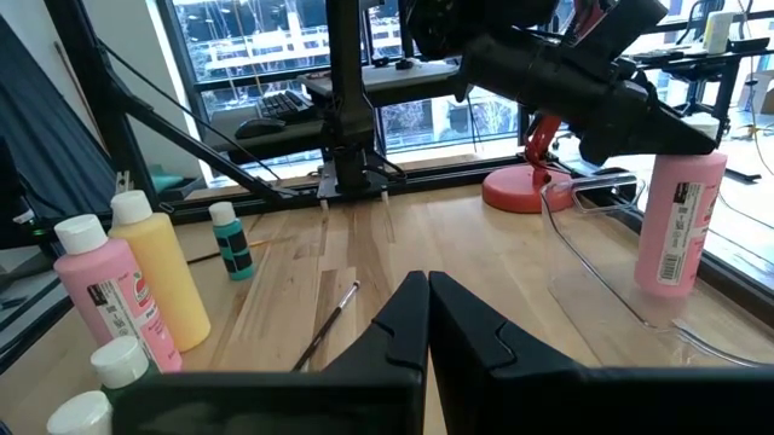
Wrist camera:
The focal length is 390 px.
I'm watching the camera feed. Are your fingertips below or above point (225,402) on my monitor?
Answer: In the image, the fingertips are above point (225,402).
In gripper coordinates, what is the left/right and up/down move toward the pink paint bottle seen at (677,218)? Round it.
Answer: Shift 24 centimetres right and 6 centimetres down.
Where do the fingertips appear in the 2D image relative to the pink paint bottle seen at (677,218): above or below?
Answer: The fingertips appear below the pink paint bottle seen at (677,218) in the 2D image.
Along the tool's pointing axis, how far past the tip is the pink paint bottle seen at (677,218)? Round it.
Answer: Approximately 22 centimetres.
